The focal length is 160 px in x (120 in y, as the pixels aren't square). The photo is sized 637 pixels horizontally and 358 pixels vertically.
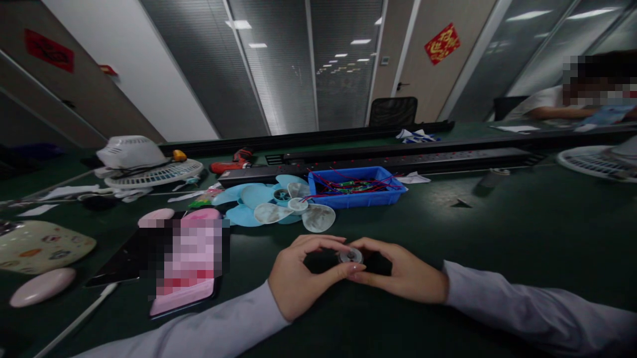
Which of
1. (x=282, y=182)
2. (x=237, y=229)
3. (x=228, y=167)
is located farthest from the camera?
(x=228, y=167)

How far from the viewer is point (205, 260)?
0.251 meters

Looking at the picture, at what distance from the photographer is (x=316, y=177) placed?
0.405m

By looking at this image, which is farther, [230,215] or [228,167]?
[228,167]

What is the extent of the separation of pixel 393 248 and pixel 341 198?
148 millimetres

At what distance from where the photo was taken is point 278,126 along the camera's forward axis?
2.721 metres

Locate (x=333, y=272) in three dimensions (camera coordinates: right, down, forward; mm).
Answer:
(16, 139, 180)

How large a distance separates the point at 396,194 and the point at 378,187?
0.148 feet

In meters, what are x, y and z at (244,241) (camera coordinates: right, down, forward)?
(-0.142, 0.153, 0.297)

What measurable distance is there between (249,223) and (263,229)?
36mm

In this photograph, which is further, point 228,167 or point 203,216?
point 228,167

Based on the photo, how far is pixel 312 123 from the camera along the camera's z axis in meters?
2.681

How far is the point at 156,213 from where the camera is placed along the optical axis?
33.7cm

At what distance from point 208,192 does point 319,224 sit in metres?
0.337

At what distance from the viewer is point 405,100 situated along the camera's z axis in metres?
1.573

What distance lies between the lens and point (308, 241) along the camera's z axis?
0.197m

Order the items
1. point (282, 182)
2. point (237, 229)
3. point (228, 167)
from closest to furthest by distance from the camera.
point (237, 229) < point (282, 182) < point (228, 167)

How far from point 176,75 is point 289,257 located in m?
3.229

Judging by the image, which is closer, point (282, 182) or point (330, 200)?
point (330, 200)

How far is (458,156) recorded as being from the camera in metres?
0.468

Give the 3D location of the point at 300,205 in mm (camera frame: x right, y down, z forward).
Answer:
(-41, 67, 319)

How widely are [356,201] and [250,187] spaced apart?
24.4cm

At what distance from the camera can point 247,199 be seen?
1.081 ft
